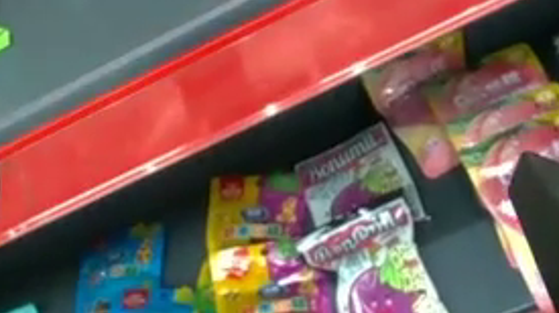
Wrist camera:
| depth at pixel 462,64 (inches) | 28.8 |
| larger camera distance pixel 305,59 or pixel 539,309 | pixel 539,309 |
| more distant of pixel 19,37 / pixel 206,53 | pixel 19,37 |
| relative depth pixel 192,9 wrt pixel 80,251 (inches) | -18.4 |
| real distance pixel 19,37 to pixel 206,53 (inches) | 4.3 |
